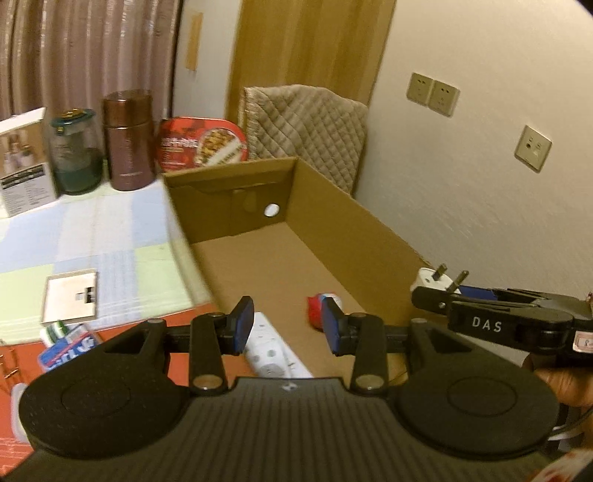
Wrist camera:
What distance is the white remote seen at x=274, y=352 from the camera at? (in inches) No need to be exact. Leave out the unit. 11
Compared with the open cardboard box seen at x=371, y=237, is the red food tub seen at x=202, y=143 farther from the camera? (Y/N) Y
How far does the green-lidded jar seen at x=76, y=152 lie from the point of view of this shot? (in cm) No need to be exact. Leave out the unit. 40
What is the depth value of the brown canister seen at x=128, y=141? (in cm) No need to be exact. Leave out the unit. 44
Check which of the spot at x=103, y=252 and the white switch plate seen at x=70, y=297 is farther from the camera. spot at x=103, y=252
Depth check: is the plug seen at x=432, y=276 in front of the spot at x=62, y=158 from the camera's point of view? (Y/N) Y
